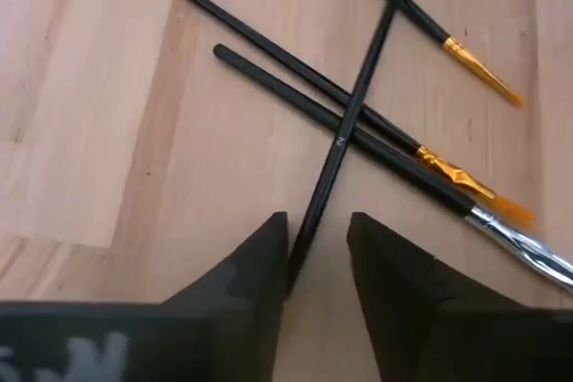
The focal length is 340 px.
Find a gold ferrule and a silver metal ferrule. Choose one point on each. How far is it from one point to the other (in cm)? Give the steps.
Gold ferrule: at (435, 162), depth ≈ 11.3 cm
Silver metal ferrule: at (530, 249), depth ≈ 10.6 cm
Offset across the image ≈ 3.8 cm
Depth offset = 11.3 - 10.6 = 0.7 cm
Total distance = √(offset across the image² + depth offset²) = √(3.8² + 0.7²) = 3.9 cm
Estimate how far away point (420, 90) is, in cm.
12.1
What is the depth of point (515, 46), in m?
0.121
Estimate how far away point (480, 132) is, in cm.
11.7
